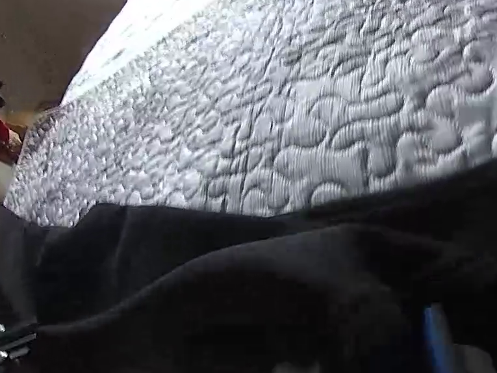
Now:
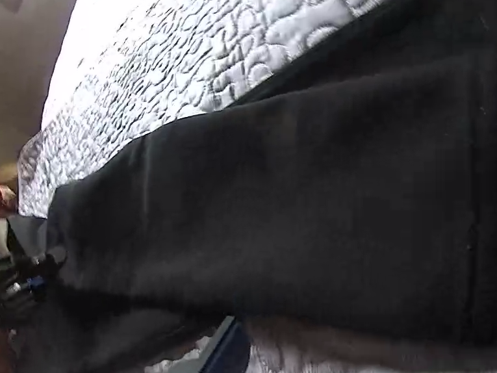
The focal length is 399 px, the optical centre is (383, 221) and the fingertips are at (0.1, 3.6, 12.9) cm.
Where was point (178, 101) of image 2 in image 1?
[173, 181]
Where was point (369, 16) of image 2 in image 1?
[386, 199]
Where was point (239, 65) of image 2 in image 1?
[240, 178]
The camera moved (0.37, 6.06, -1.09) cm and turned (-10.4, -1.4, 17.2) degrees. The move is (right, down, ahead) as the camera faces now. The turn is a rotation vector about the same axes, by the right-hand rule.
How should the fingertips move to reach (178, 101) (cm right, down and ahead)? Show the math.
Same point in image 1: (173, 181)
Lens distortion: too large to triangulate
Depth ≈ 26.4 cm
Right of the camera ≈ -15.4 cm
Down from the camera ≈ -9.0 cm
From the fingertips = (right, down, depth) - fingertips = (-15.4, -9.0, 26.4) - (0.1, 3.6, 12.9) = (-15.5, -12.6, 13.5) cm
Would the fingertips close on that exact spot? no
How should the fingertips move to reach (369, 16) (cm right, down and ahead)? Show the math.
Same point in image 1: (386, 199)
Lens distortion: too large to triangulate
Depth ≈ 17.4 cm
Right of the camera ≈ -0.7 cm
Down from the camera ≈ -9.8 cm
From the fingertips = (right, down, depth) - fingertips = (-0.7, -9.8, 17.4) - (0.1, 3.6, 12.9) = (-0.8, -13.4, 4.5) cm
Would the fingertips close on that exact spot? no
